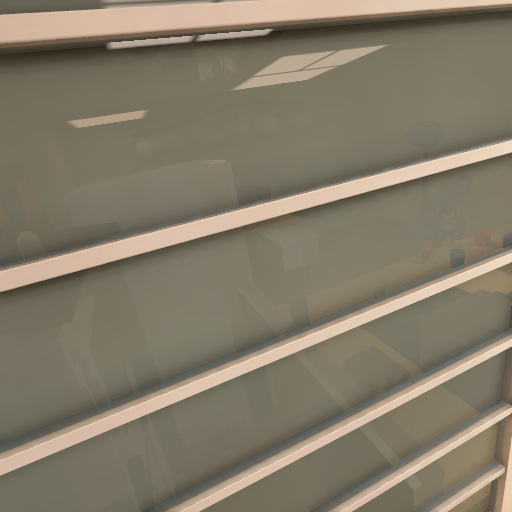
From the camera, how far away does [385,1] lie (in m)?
0.332

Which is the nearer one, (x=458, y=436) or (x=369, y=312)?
(x=369, y=312)

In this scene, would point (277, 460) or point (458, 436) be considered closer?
point (277, 460)

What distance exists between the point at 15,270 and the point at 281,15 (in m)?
0.329

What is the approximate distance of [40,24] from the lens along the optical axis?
0.239 meters

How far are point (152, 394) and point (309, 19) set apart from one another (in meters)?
0.421

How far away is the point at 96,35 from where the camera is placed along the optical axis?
0.254m

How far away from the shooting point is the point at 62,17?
0.797ft

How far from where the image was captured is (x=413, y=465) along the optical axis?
23.31 inches

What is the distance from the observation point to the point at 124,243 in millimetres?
302

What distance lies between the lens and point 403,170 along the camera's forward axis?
39.9 centimetres

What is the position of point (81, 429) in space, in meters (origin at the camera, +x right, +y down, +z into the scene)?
(-0.181, 0.180, 0.336)

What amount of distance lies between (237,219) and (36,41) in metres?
0.213

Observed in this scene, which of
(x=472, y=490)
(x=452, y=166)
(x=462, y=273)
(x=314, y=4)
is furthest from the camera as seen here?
(x=472, y=490)

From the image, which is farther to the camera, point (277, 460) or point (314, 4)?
point (277, 460)

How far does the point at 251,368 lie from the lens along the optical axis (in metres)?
0.395

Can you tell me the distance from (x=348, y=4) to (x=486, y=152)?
27.8 cm

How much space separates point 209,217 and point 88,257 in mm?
118

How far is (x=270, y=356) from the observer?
0.401m

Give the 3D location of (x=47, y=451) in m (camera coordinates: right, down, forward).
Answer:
(-0.212, 0.199, 0.329)

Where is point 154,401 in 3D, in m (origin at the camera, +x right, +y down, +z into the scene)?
(-0.113, 0.161, 0.358)

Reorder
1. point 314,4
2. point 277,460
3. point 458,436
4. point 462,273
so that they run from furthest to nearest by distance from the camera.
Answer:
1. point 458,436
2. point 462,273
3. point 277,460
4. point 314,4

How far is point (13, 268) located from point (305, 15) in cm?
35.0
